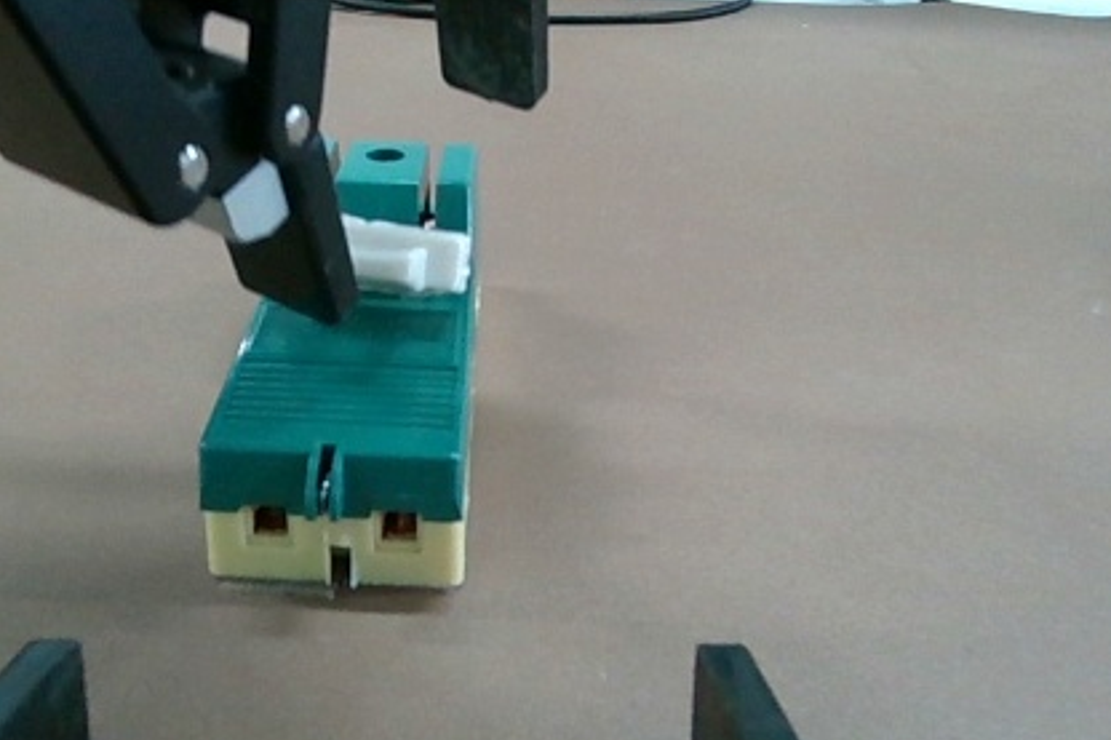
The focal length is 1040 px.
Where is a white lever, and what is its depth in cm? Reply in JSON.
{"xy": [407, 255], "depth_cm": 19.1}
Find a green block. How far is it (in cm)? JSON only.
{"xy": [348, 394], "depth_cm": 17.9}
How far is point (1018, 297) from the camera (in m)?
0.284
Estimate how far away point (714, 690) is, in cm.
13.8
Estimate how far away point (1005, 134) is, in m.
0.412
